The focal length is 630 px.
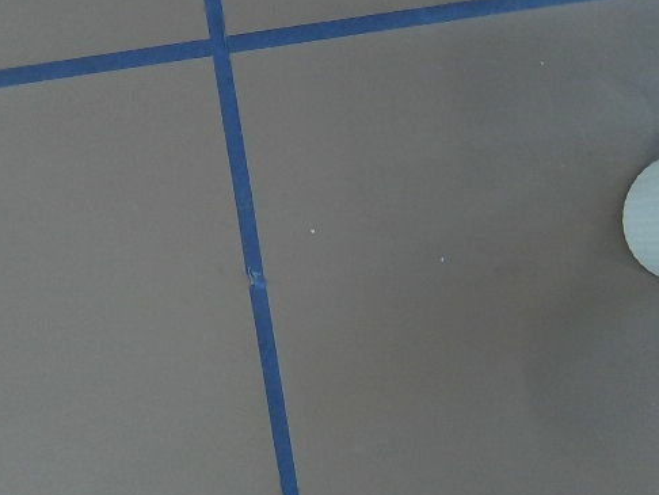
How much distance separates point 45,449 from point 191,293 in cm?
12.4

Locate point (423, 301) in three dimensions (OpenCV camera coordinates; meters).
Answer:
(0.055, 0.032, 0.374)

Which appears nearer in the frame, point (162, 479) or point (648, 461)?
point (162, 479)

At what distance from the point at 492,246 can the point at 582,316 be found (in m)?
0.069

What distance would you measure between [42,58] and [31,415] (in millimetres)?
204

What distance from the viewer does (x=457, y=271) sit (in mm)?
376

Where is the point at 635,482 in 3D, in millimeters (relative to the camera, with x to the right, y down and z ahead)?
(185, 142, 387)

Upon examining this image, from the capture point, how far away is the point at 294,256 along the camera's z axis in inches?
14.44

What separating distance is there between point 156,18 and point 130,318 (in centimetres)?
17.1

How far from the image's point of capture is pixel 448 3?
37.7 centimetres

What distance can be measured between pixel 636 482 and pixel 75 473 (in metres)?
0.335

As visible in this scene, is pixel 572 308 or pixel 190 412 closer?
pixel 190 412

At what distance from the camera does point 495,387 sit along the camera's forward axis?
37.8 centimetres

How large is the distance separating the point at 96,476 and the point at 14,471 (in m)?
0.047

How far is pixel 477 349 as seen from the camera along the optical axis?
377mm

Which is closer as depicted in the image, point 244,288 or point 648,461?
point 244,288

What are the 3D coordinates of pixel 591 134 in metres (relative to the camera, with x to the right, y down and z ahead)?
(0.154, -0.066, 0.385)

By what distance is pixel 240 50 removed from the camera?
0.364 m

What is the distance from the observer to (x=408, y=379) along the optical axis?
1.224 ft

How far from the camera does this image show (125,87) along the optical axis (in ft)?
1.171

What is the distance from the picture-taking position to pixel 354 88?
0.371 m
